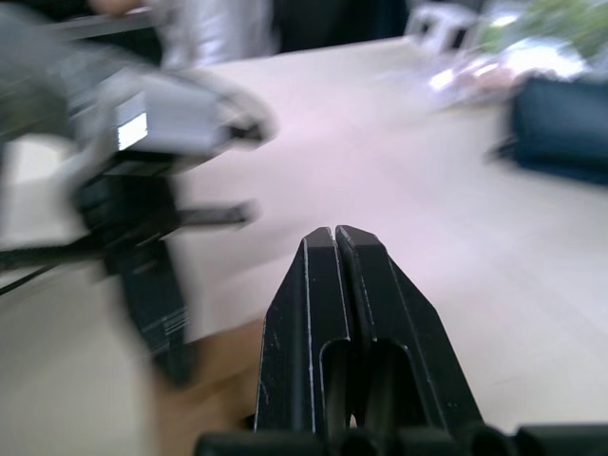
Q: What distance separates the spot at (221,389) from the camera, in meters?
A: 0.167m
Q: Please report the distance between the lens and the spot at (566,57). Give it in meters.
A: 0.479m
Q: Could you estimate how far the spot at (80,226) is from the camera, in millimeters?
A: 181mm
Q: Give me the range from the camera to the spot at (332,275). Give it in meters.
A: 0.072m
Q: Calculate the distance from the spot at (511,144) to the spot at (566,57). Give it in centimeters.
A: 19.2cm
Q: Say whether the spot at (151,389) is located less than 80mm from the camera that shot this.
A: no
